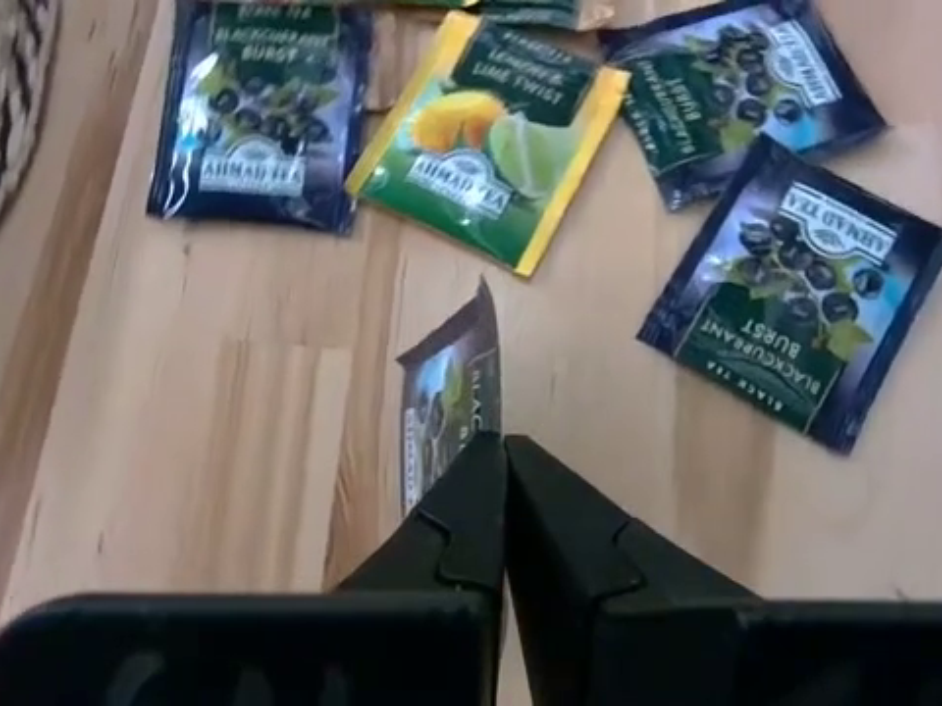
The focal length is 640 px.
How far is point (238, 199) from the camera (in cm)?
19.7
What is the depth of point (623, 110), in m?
0.202
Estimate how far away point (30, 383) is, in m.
0.190
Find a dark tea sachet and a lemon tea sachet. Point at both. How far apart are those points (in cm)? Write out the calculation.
Dark tea sachet: pixel (260, 148), depth ≈ 19.9 cm
Lemon tea sachet: pixel (477, 155), depth ≈ 20.0 cm
Gap in the image plane ≈ 6.9 cm
Depth gap = 20.0 − 19.9 = 0.1 cm
Distance = √(gap in the image plane² + depth gap²) = √(6.9² + 0.1²) = 6.9 cm
